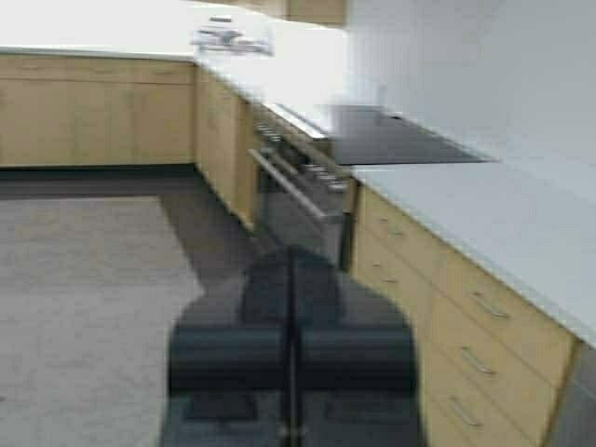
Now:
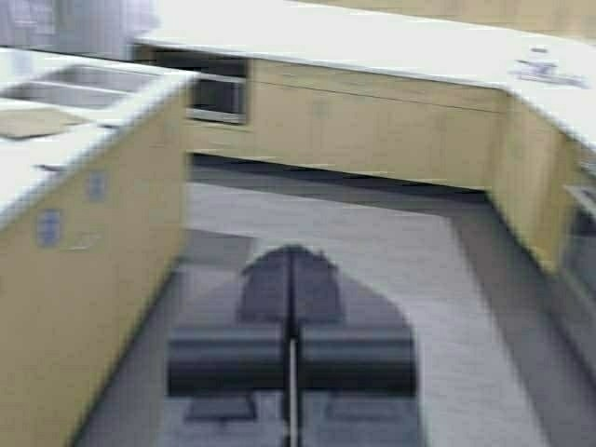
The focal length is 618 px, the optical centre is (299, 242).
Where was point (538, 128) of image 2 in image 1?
[223, 96]
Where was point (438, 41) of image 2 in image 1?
[115, 15]
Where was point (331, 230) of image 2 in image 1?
[26, 231]
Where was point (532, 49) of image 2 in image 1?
[212, 19]
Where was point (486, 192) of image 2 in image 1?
[195, 163]
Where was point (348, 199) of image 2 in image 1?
[47, 194]
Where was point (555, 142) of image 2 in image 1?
[238, 110]
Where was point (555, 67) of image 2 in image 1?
[241, 36]
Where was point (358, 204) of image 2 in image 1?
[59, 197]
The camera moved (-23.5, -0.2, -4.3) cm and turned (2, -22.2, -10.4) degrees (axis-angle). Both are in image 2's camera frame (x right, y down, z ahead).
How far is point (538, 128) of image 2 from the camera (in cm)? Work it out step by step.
Same point in image 1: (223, 96)
Lens distortion: small
Corrected for the turn = (223, 96) rotated by (-2, 22.2, 10.4) degrees = (492, 125)
Parallax in x = 492 - 538 = -46 px
Pixels from centre = 492 - 299 = 193 px
Depth = (focal length * move right - pixels from centre * move ahead) / parallax = (618 * (-23.5) - 193 * (-4.3)) / (-46) = (-14523 - (-829.9)) / (-46) = -13693.1 / (-46) = 297.7 cm
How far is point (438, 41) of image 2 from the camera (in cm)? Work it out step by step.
Same point in image 1: (115, 15)
Lens distortion: small
Corrected for the turn = (115, 15) rotated by (-2, 22.2, 10.4) degrees = (399, 38)
Parallax in x = 399 - 438 = -39 px
Pixels from centre = 399 - 299 = 100 px
Depth = (focal length * move right - pixels from centre * move ahead) / parallax = (618 * (-23.5) - 100 * (-4.3)) / (-39) = (-14523 - (-430)) / (-39) = -14093 / (-39) = 361.4 cm
